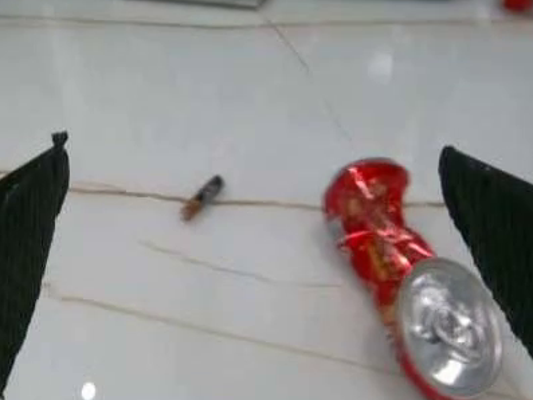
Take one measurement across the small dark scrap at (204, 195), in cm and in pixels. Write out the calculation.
True size: about 4.2 cm
Edges: (182, 216), (222, 180)
Size in the image = sqrt((222 - 182)^2 + (216 - 180)^2) = 54 px
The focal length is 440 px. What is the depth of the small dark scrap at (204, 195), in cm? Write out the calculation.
Depth = focal length * true size / size in the image = 440 * 4.2 / 54 = 34.2 cm
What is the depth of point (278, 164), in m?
0.387
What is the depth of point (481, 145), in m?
0.354
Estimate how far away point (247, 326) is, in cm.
28.0
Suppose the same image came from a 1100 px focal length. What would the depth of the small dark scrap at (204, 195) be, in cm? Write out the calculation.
Depth = focal length * true size / size in the image = 1100 * 4.2 / 54 = 85.6 cm
